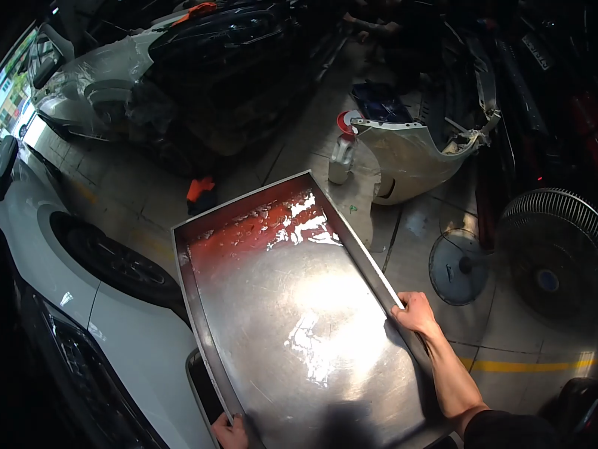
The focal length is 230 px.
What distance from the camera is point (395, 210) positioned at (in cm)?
124.7

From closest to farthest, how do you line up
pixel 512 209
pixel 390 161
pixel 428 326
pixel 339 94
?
pixel 428 326 → pixel 512 209 → pixel 390 161 → pixel 339 94

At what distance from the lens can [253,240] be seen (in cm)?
67.7

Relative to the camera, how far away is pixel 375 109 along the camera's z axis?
1.421 metres

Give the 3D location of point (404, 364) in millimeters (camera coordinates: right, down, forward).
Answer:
(255, 350, 452)

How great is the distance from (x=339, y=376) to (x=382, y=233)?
88.8 cm

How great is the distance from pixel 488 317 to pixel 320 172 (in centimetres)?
141.4

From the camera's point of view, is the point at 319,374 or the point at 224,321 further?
the point at 224,321

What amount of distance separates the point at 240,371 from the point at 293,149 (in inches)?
48.64

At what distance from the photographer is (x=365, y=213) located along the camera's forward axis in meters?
1.241

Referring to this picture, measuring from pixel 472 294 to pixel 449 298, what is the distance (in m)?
0.173

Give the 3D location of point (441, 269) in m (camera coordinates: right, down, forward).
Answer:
(0.800, 0.262, 1.106)

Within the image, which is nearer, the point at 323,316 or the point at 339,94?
the point at 323,316

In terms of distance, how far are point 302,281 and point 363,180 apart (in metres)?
0.898

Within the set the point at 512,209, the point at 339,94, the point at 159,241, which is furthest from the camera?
the point at 339,94

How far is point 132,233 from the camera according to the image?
1.337 metres

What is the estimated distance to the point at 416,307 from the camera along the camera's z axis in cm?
40.2

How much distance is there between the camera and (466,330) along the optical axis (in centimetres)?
101.6

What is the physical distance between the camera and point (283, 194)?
0.721 meters

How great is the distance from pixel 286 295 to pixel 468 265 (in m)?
1.122

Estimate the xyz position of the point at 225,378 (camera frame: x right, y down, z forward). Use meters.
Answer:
(-0.193, 0.389, 0.470)

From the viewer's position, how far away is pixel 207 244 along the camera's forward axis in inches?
26.60
